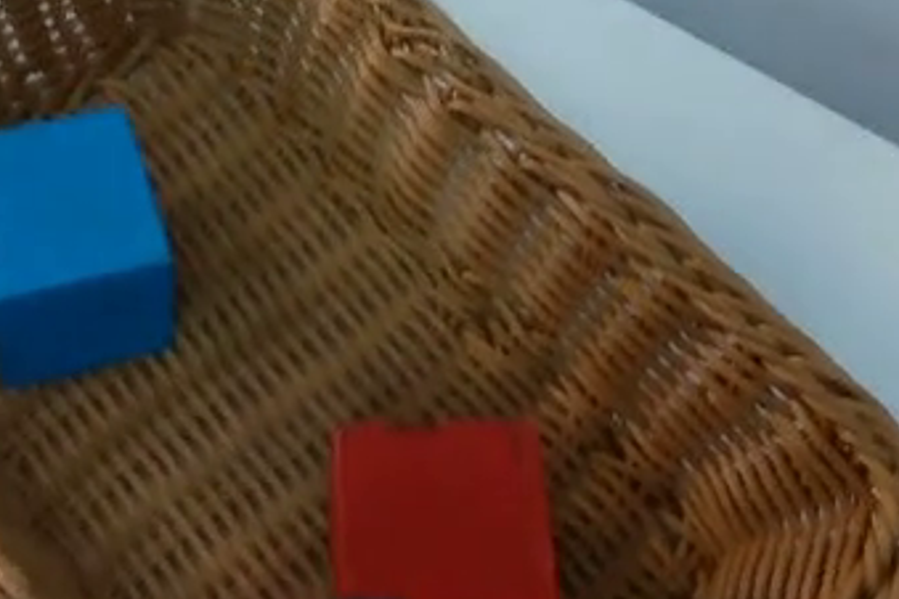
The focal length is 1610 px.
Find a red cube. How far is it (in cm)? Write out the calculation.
Location: (441, 510)
Opposite edges: (332, 551), (552, 551)
Size in the image = 552 - 332 = 220 px
Real size ≈ 5.0 cm
Distance = focal length × real size / size in the image = 1610 × 5.0 / 220 = 36.6 cm
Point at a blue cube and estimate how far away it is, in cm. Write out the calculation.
Location: (70, 255)
Opposite edges: (39, 123), (94, 366)
Size in the image = √((94 - 39)² + (366 - 123)²) = 249 px
Real size ≈ 6.8 cm
Distance = focal length × real size / size in the image = 1610 × 6.8 / 249 = 44.0 cm
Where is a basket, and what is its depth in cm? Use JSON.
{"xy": [404, 250], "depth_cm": 46.6}
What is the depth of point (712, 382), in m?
0.407
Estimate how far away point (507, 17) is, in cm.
52.2
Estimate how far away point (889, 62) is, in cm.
51.8
